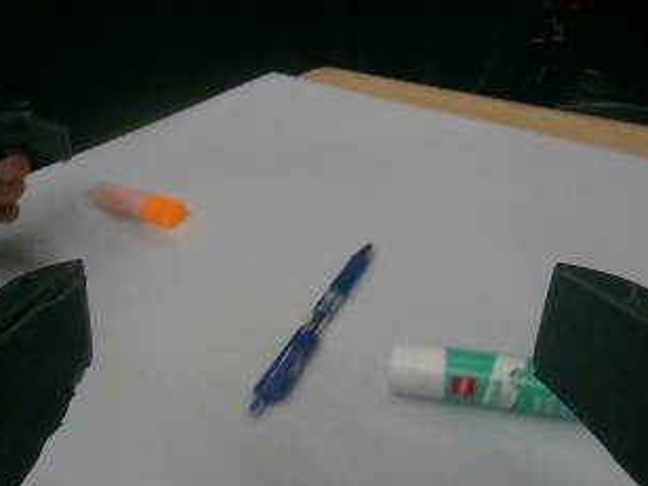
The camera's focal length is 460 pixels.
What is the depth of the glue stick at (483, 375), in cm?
21.8
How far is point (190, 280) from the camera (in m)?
0.335
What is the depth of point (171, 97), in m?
1.308
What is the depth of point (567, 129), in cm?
45.2
